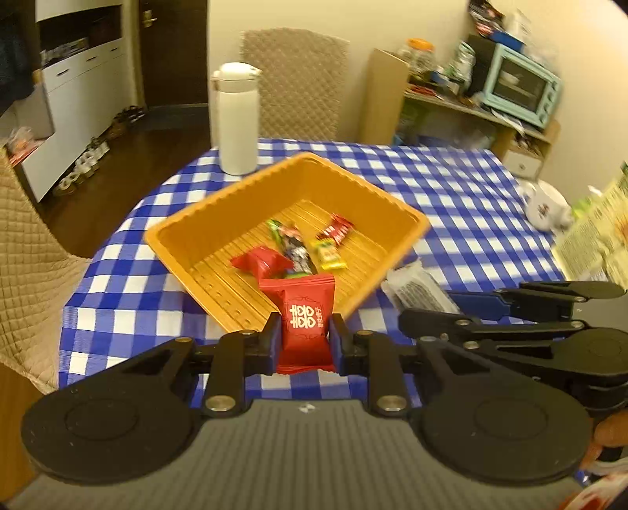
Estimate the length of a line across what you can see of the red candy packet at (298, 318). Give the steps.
True size ≈ 5.1 cm
Edge pixels: (296, 278), (302, 371)
Size in pixels = √((302 - 296)² + (371 - 278)²) = 93 px
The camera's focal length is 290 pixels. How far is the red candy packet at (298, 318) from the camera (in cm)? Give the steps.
Distance = focal length · true size / size in pixels = 290 · 5.1 / 93 = 15.9 cm
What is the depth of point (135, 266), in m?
0.325
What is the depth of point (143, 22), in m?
1.870
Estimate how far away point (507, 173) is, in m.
0.606
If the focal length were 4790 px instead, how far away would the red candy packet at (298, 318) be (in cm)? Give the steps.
Distance = focal length · true size / size in pixels = 4790 · 5.1 / 93 = 262.7 cm
